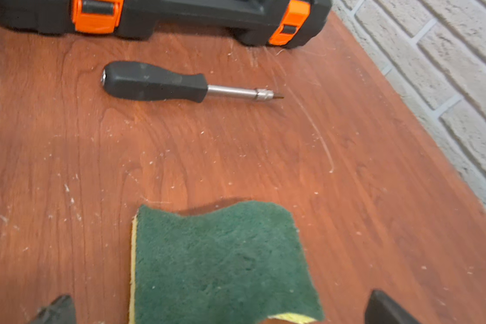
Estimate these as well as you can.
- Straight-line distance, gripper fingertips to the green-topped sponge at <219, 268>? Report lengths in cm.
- 7.3 centimetres
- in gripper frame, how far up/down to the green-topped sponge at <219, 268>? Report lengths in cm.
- 4.9 centimetres down
